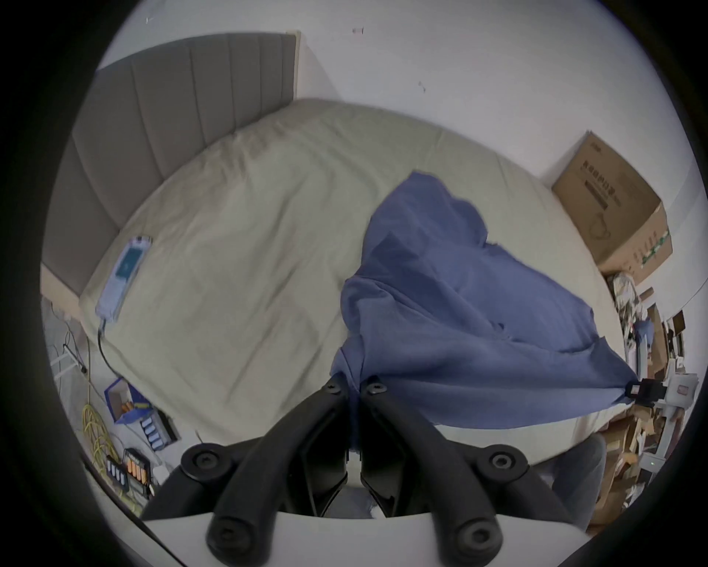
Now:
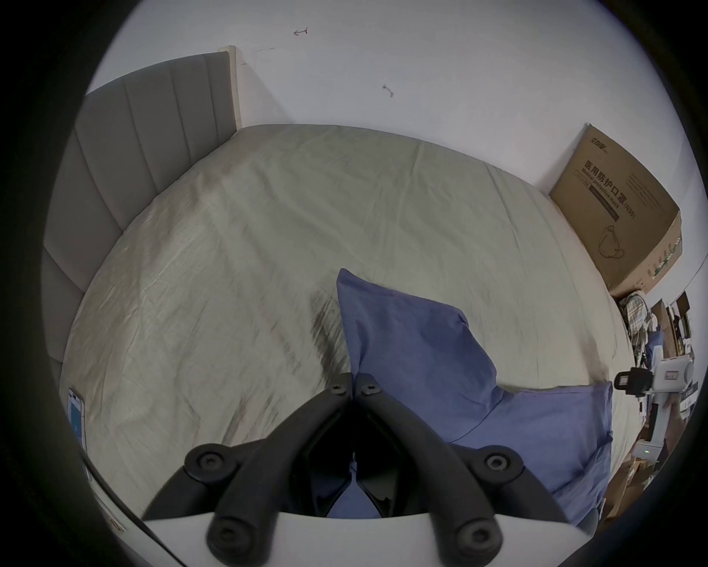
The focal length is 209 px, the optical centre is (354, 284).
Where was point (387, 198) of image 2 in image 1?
[419, 153]
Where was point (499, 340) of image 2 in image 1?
[492, 231]
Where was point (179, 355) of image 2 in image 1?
[287, 196]
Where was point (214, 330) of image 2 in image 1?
[317, 186]
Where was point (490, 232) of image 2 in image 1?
[489, 186]
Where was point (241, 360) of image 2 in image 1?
[337, 199]
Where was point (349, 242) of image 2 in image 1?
[397, 166]
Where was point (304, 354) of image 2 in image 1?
[377, 202]
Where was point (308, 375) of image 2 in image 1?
[379, 210]
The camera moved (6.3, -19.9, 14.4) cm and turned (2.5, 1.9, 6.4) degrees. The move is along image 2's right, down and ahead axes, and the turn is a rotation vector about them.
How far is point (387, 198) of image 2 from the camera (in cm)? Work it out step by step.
Match in image 1: (419, 153)
Lens distortion: too large to triangulate
Depth ≈ 37.1 cm
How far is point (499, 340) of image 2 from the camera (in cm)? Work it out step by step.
Match in image 1: (492, 231)
Lens distortion: too large to triangulate
Depth ≈ 23.3 cm
